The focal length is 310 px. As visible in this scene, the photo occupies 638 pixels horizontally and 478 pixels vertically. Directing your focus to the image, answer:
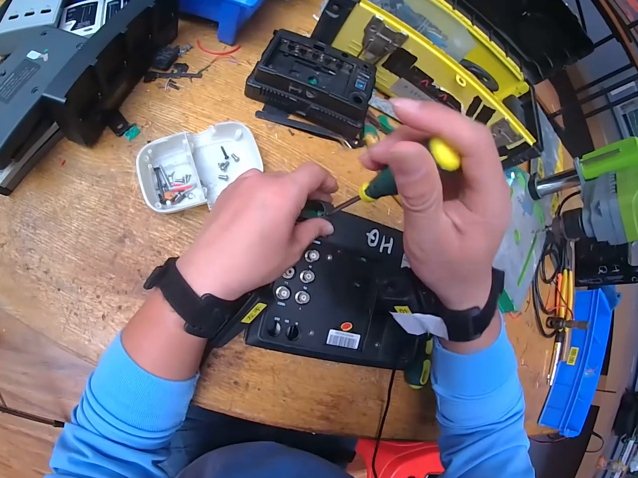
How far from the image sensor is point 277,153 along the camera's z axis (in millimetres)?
333

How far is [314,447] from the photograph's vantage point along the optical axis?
0.493m

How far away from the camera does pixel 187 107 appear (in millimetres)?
301

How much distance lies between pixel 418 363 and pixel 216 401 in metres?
0.232

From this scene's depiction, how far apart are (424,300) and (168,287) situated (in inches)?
7.35

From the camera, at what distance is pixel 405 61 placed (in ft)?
1.066

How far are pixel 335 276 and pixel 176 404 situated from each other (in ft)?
0.627

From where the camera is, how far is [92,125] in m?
0.235

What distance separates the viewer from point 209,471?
0.272 metres

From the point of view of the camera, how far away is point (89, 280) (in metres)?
0.239

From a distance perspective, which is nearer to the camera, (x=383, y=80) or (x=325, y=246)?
(x=325, y=246)

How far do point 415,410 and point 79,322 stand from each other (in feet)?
1.365

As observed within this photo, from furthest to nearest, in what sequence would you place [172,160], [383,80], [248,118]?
1. [383,80]
2. [248,118]
3. [172,160]

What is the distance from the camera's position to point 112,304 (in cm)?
24.7

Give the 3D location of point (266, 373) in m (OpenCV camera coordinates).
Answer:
(-0.052, 0.141, 0.294)

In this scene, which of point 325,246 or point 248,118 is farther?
point 248,118

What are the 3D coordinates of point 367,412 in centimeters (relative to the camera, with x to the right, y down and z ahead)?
(6.6, 21.1, 33.1)

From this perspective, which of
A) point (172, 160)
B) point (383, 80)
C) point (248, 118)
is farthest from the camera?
point (383, 80)

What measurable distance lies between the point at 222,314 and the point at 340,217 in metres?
0.154

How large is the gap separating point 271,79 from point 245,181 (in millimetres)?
151

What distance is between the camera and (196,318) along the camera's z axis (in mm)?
195

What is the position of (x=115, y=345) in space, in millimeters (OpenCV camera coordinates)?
(-161, 85, 195)
